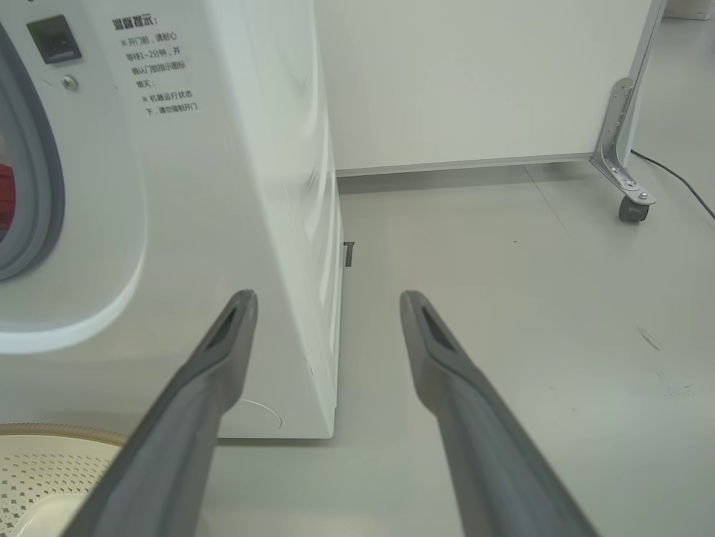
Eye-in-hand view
Q: Please give distance of the surface at (361, 317) from the surface at (512, 189). A rough figure will do. Spell it out.
A: Five hundred seven millimetres
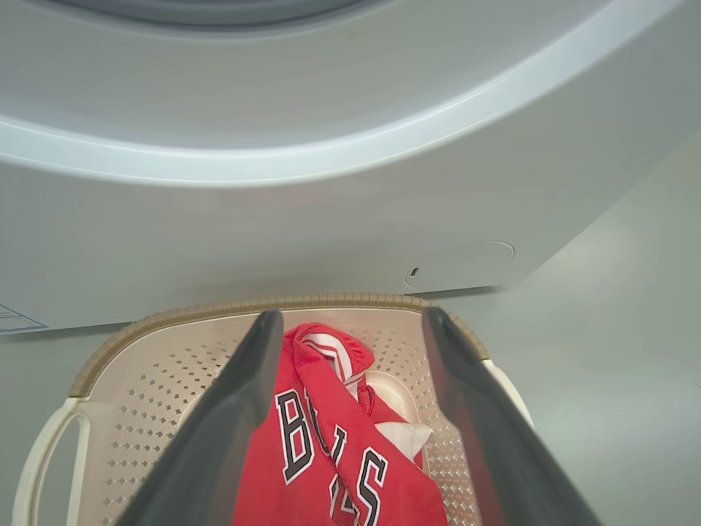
Q: Please give distance of the surface at (208, 331) from the surface at (197, 154). A rough figure will do. Spell it out.
A: One hundred thirty-two millimetres
